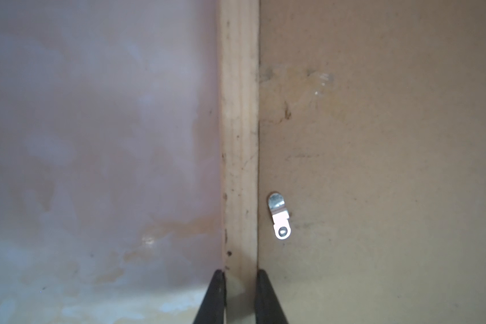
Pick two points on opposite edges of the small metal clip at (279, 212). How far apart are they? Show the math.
Actual span: about 2.6 cm
Edge pixels: (274, 192), (285, 238)
Apparent span = sqrt((285 - 274)^2 + (238 - 192)^2) = 47 px
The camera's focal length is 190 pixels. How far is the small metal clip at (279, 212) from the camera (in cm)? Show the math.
Distance from the camera = focal length * actual span / apparent span = 190 * 2.6 / 47 = 10.5 cm
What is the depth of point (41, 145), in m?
0.08
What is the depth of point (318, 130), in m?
0.10
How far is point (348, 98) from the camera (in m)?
0.10
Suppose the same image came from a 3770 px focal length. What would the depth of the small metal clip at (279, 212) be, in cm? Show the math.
Distance from the camera = focal length * actual span / apparent span = 3770 * 2.6 / 47 = 208.6 cm
